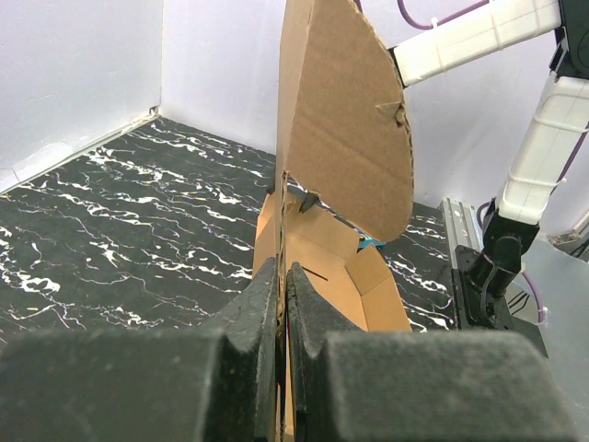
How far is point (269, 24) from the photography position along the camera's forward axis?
0.755 m

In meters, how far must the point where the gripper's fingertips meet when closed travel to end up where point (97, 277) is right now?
0.389

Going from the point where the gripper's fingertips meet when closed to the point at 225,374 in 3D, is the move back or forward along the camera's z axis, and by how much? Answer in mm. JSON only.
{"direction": "back", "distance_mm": 110}

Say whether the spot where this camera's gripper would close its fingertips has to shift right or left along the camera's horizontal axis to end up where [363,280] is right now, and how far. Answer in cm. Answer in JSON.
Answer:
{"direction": "right", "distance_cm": 11.1}

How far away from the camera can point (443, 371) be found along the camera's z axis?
0.031 meters

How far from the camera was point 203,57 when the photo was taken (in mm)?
836

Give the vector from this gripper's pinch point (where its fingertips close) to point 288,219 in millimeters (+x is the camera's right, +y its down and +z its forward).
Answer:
(3, -25, 394)

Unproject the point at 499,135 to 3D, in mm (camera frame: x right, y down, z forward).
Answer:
(440, -182, 744)

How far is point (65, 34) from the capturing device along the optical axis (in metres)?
0.601

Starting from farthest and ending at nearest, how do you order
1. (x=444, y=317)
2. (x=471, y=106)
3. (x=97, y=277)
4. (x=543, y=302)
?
(x=471, y=106)
(x=543, y=302)
(x=444, y=317)
(x=97, y=277)

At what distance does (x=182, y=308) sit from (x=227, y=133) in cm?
57.4

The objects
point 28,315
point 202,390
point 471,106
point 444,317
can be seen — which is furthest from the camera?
point 471,106

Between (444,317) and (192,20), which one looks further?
(192,20)

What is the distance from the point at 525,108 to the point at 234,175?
59.1 cm

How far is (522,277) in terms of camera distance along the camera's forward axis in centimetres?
65.8

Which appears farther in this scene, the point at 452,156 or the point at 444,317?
the point at 452,156

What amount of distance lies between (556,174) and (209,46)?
0.723 metres

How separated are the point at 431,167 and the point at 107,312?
70.8 centimetres

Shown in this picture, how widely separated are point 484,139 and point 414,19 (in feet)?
0.930

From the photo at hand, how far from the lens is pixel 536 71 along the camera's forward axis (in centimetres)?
66.8

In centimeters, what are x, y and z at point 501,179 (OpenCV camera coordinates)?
(47.2, -9.8, 79.2)

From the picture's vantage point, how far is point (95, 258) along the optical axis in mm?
477

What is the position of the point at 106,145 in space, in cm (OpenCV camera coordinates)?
(-36.4, -15.7, 71.8)

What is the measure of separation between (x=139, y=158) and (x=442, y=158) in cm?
64.2

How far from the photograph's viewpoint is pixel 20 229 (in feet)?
1.606

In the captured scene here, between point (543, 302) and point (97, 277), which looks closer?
point (97, 277)

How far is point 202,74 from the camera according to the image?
85.8 cm
